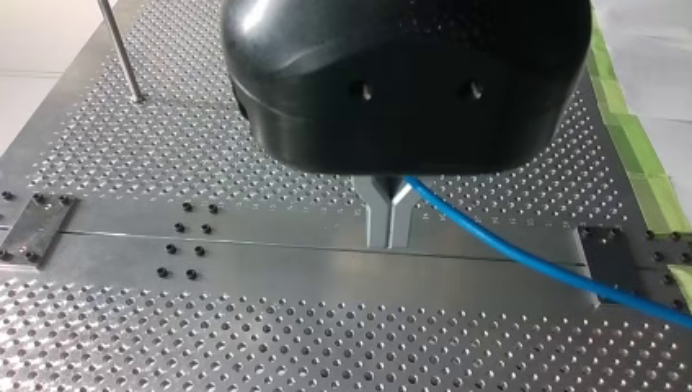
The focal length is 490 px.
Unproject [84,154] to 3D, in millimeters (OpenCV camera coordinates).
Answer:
(-338, -72, 630)

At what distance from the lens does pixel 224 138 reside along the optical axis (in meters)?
0.656

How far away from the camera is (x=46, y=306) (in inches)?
19.28

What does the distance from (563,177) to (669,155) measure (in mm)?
156

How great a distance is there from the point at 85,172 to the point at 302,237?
0.288 metres

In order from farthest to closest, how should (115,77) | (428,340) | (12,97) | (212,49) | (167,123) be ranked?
(12,97) > (212,49) > (115,77) > (167,123) > (428,340)

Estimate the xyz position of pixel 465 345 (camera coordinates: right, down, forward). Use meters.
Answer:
(0.109, 0.127, 0.472)

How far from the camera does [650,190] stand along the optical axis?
60.8 cm

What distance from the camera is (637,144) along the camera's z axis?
2.175 feet

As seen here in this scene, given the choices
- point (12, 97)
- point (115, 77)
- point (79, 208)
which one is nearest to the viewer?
point (79, 208)

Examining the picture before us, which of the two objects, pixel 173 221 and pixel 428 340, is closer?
pixel 428 340

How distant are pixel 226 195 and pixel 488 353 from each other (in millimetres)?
341

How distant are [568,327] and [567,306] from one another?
0.024m

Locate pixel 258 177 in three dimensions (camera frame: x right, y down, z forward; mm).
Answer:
(-115, -42, 611)

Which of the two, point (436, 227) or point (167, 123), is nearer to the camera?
point (436, 227)

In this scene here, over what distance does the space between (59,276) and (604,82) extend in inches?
30.29

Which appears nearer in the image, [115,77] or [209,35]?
[115,77]

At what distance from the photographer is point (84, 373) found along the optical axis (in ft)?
1.468

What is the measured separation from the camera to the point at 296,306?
496 millimetres

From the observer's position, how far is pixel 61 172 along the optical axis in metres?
0.609

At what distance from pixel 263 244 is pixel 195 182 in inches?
5.18

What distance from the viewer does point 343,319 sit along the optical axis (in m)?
0.487

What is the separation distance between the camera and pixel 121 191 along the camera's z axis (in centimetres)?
59.0
